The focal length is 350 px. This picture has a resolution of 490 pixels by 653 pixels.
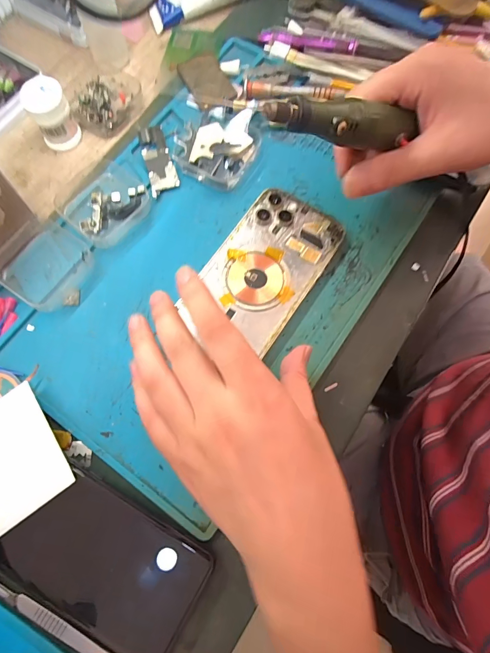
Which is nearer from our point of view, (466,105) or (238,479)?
(238,479)

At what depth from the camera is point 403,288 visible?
0.286 m

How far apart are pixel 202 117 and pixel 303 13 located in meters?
0.171

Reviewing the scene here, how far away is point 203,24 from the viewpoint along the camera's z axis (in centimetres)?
37.8

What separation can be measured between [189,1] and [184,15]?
12 mm

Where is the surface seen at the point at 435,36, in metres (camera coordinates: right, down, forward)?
(0.172, -0.261, 0.348)

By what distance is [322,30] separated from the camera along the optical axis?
0.362 m

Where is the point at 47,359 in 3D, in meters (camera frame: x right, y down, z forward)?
(-0.151, 0.026, 0.253)

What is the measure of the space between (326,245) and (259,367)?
148 millimetres

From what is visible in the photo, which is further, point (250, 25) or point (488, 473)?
point (250, 25)

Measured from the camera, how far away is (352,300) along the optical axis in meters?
0.279

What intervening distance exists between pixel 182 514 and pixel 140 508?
0.028m

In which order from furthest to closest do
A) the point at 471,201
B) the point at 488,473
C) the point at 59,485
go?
the point at 471,201 → the point at 488,473 → the point at 59,485

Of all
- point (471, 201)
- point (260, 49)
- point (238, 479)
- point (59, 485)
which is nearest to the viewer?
point (238, 479)

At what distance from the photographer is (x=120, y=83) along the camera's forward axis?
347 mm

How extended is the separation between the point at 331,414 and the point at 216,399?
110mm

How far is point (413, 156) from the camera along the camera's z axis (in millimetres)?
231

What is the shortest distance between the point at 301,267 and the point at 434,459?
214 mm

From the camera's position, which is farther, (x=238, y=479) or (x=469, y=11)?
(x=469, y=11)

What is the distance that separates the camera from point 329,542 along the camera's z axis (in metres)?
0.157

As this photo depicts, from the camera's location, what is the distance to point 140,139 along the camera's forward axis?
319 mm

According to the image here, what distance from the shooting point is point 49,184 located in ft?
1.023

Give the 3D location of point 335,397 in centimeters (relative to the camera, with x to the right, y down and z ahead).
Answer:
(6.5, 5.4, 25.6)
